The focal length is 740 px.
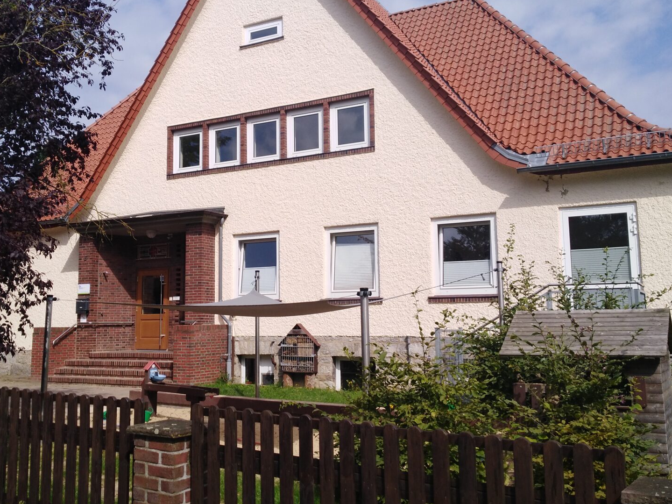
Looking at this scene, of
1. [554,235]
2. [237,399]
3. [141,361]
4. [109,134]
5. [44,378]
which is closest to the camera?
[237,399]

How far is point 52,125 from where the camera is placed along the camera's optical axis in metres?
7.30

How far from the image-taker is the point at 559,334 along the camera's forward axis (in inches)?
273

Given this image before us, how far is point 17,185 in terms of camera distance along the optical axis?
670 cm

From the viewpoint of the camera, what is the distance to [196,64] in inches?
638

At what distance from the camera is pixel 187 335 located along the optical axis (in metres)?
14.3

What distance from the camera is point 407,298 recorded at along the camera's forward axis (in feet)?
44.4

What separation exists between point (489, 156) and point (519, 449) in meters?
9.82

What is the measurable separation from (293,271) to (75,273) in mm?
5761

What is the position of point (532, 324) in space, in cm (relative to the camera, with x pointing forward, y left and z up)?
(719, -187, -69)

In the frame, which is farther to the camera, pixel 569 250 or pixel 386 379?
pixel 569 250

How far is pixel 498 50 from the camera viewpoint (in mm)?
15222

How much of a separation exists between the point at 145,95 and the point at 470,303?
28.8 feet

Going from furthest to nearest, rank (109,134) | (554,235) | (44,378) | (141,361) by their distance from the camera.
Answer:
1. (109,134)
2. (141,361)
3. (554,235)
4. (44,378)

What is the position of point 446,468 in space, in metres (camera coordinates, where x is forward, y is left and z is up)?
(3.65, -0.53, -1.05)

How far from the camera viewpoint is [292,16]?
15.2 meters

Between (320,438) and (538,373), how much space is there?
9.77 feet

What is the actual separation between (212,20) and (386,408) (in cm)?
1263

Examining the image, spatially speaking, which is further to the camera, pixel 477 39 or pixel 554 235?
pixel 477 39

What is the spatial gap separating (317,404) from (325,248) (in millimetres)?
7100

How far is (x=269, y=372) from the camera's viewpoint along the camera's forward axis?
14648 mm

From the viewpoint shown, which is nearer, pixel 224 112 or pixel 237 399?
pixel 237 399

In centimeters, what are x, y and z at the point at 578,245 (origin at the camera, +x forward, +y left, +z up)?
(1250, -400, 11)
